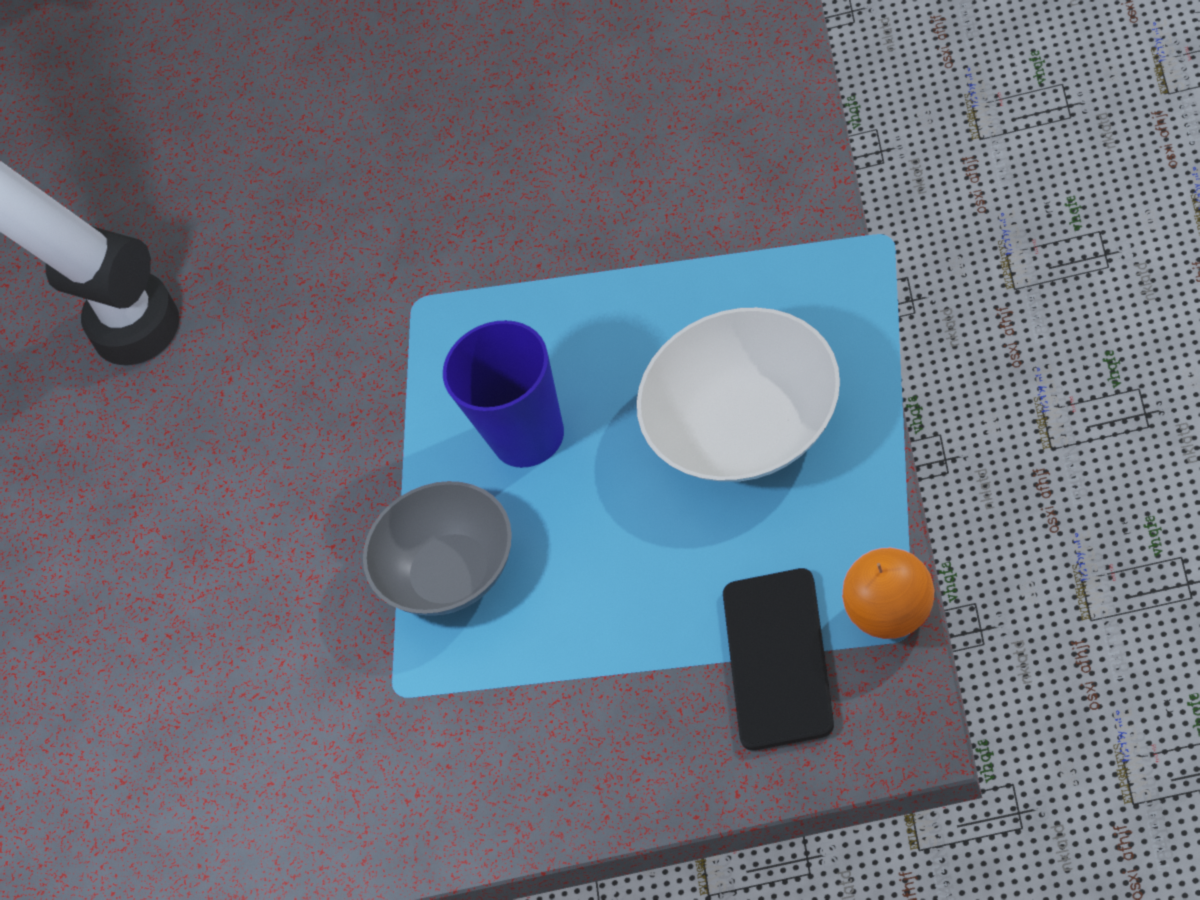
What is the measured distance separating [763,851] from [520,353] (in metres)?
1.00

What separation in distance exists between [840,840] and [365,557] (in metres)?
1.01

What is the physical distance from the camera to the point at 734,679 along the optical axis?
8.201 feet

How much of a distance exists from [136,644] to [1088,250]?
4.898 feet

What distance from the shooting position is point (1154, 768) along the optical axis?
3428 mm

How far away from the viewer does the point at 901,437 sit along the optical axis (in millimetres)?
2590

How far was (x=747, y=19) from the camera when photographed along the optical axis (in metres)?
2.85

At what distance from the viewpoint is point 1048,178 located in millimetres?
3858

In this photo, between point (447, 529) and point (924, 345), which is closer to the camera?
point (447, 529)

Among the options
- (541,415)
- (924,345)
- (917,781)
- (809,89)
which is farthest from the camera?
(924,345)

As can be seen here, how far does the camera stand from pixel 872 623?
246.0 centimetres

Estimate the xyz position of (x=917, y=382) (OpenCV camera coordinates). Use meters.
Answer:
(0.345, -0.073, 3.749)

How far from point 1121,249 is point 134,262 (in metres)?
1.41

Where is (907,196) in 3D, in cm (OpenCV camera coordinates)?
(34.7, -28.6, 389.1)

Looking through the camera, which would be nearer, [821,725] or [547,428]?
[821,725]

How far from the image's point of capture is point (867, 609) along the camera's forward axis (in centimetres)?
245.6

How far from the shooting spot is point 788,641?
2506 millimetres

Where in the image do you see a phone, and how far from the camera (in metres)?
[777,659], 2.500 metres
